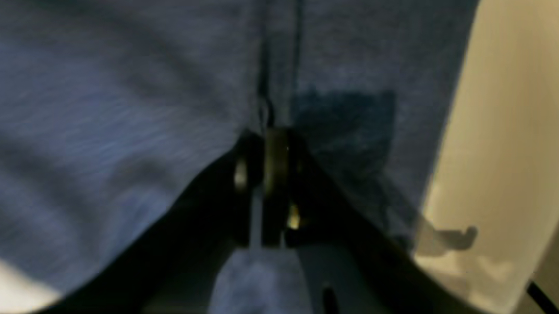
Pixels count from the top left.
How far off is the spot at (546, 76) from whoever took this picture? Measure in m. 0.127 m
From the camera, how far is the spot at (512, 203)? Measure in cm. 15.3 cm
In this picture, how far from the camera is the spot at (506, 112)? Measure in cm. 13.3 cm
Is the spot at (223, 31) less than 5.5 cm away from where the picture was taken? no
